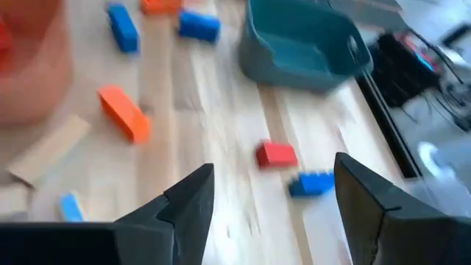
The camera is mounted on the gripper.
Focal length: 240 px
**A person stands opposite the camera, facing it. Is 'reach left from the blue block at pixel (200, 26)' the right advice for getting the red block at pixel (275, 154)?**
yes

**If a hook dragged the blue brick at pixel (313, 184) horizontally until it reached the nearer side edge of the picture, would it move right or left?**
right

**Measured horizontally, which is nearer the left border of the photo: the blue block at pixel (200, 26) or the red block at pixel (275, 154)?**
the blue block

